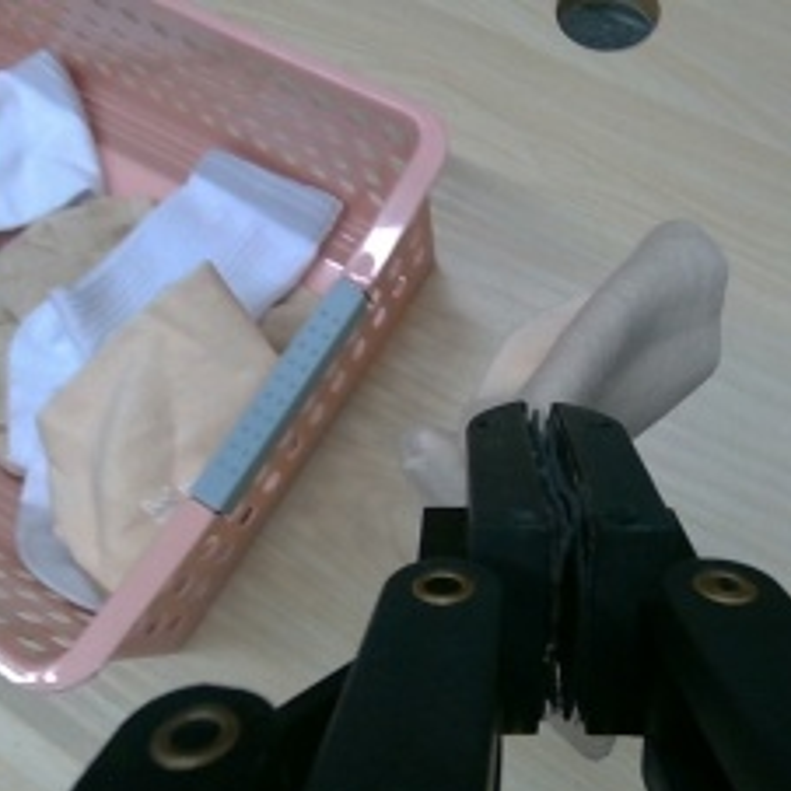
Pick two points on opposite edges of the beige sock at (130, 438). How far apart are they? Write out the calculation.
Physical size: about 10.1 cm
Opposite edges: (57, 522), (243, 309)
Size in pixels = sqrt((243 - 57)^2 + (522 - 309)^2) = 283 px
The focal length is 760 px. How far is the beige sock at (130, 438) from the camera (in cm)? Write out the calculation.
Distance from the camera = focal length * physical size / size in pixels = 760 * 10.1 / 283 = 27.1 cm
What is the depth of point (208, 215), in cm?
32.5
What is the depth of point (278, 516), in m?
0.297
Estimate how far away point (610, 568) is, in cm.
7.7
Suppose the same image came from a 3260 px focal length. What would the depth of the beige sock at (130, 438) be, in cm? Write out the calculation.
Distance from the camera = focal length * physical size / size in pixels = 3260 * 10.1 / 283 = 116.3 cm
